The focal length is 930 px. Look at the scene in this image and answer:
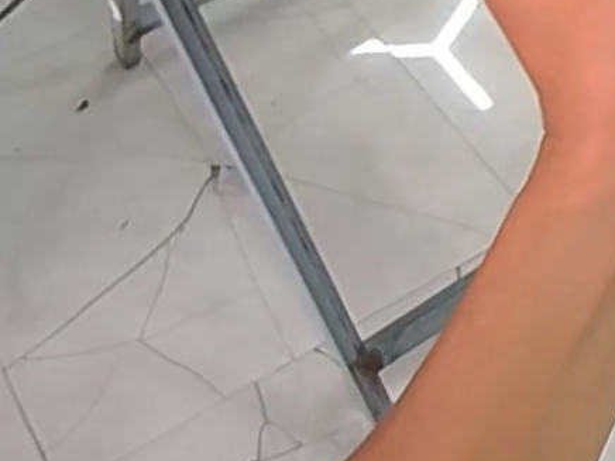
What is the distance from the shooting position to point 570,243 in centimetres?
22.1

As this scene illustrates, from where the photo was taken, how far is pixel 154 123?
48.79 inches

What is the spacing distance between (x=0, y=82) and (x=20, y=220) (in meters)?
0.24

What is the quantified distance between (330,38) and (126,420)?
1.911 ft

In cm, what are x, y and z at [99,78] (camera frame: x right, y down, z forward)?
(-27.3, -19.9, 130.2)

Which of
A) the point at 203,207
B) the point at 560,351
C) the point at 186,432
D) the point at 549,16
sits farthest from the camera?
the point at 203,207

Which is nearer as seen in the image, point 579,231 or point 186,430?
point 579,231

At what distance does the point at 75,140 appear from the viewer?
1.24 m

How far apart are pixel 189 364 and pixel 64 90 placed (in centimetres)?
46.6

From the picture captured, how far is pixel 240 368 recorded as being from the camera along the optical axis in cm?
101.3

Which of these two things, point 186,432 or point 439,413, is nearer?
point 439,413

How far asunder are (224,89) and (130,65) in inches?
22.49

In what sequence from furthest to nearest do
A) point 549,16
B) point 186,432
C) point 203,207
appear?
point 203,207, point 186,432, point 549,16

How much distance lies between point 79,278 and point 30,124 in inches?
10.17

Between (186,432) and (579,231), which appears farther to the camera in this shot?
(186,432)

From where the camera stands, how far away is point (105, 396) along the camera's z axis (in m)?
1.02

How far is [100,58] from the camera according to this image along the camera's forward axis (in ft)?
4.34

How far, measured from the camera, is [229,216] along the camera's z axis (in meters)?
1.14

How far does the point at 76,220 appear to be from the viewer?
1159 mm

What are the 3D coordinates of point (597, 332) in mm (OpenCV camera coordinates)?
(73, 26, 228)

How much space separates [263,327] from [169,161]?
10.79 inches

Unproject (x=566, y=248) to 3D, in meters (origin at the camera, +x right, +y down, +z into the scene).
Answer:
(0.063, 0.004, 0.222)

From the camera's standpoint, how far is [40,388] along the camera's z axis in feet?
3.40
